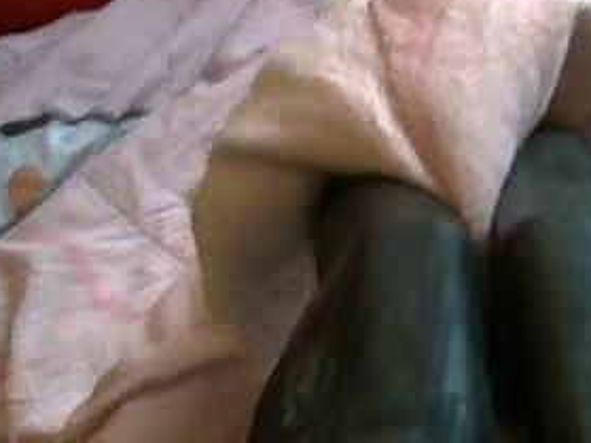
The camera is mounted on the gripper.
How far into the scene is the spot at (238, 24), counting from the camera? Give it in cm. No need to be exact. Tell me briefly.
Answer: Maybe 68 centimeters.
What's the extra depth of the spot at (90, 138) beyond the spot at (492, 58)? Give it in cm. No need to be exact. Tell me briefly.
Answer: 53 centimeters farther.
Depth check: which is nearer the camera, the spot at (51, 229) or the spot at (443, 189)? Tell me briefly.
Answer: The nearer one is the spot at (443, 189).
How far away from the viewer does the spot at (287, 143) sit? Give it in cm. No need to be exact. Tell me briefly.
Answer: Its depth is about 9 centimeters.
